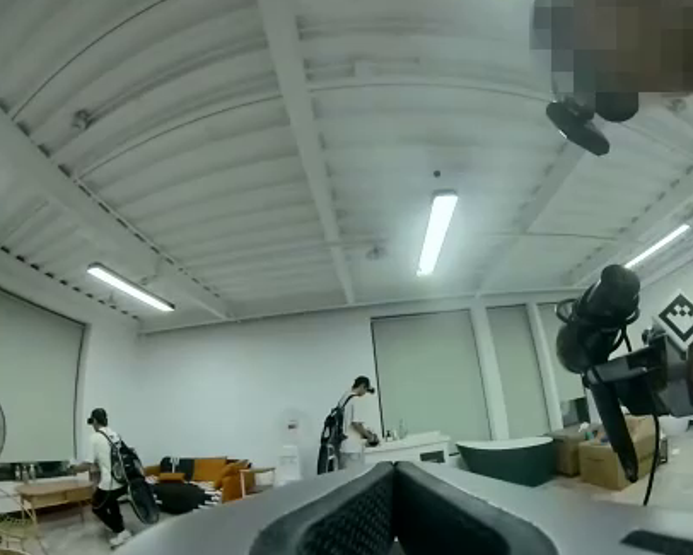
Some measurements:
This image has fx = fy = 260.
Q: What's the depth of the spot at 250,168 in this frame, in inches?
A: 73.1 in.
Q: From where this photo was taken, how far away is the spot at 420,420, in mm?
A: 2962 mm.
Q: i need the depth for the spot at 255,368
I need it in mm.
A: 3538 mm.
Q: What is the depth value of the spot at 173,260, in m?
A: 2.712 m.
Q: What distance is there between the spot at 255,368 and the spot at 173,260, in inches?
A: 70.8 in.
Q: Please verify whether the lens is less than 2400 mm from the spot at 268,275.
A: No.
